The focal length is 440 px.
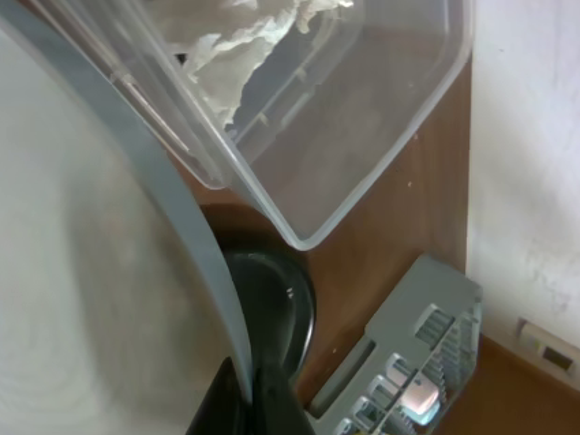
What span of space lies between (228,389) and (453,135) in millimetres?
602

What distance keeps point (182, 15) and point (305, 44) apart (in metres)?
0.152

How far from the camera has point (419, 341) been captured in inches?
26.50

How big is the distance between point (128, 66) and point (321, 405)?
1.900 ft

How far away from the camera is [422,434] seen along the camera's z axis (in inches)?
39.08

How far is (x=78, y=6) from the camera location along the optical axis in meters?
0.203

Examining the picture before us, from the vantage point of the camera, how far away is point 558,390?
1.043 meters

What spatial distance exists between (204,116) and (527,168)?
59.5 centimetres

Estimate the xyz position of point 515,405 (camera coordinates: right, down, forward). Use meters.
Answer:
(0.513, 0.431, 1.045)

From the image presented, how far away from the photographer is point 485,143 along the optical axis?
0.657 metres

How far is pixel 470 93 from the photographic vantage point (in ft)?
1.929

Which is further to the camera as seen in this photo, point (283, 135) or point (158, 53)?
point (283, 135)

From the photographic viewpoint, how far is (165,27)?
0.191 m

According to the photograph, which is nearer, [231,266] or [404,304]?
[231,266]

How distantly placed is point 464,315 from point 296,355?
313 mm

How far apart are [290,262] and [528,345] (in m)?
0.847

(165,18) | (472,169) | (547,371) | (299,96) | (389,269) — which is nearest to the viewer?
(165,18)

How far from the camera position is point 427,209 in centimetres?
66.6

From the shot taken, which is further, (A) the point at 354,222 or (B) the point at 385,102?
(A) the point at 354,222

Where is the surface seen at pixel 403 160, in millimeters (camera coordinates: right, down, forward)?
(133, -68, 538)

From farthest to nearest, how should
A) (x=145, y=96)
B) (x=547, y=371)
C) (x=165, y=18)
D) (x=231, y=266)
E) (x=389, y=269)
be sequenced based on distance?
(x=547, y=371)
(x=389, y=269)
(x=231, y=266)
(x=145, y=96)
(x=165, y=18)

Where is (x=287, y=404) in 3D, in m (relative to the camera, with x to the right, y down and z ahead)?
(-0.001, 0.030, 0.070)

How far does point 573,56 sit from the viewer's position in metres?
0.475
